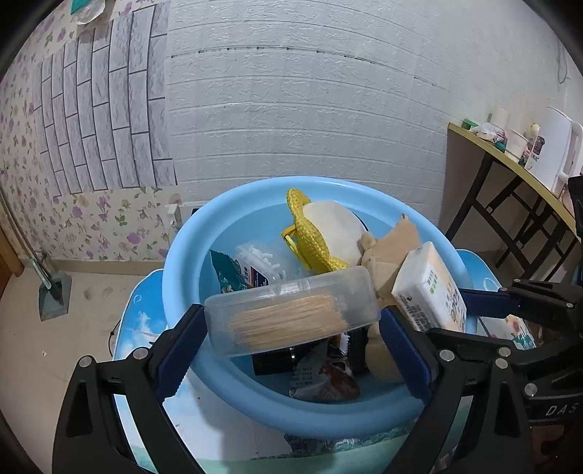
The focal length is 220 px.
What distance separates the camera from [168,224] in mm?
718

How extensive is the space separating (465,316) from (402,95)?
2.146 ft

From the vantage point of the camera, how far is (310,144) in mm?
596

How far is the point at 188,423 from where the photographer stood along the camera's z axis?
0.13 meters

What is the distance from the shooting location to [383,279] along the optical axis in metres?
0.13

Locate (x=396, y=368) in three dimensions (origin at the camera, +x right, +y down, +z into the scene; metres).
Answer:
(0.063, 0.076, 0.109)

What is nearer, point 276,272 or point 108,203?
point 276,272

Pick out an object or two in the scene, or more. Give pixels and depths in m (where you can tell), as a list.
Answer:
- round blue plastic basin [233, 233]: 0.220 m
- clear toothpick box [292, 321]

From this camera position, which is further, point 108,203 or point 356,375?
point 108,203

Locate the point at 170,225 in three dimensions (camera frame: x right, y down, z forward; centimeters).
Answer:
(-42.1, -6.5, 68.8)

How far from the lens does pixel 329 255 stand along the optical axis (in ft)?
0.54

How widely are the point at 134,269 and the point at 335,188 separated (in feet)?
3.21

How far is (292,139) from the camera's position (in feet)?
1.91

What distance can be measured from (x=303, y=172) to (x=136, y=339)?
1.993 ft

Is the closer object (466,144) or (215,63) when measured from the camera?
(215,63)

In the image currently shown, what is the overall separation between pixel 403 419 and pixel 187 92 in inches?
27.10

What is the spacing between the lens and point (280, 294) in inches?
3.88

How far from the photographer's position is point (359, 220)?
185 millimetres
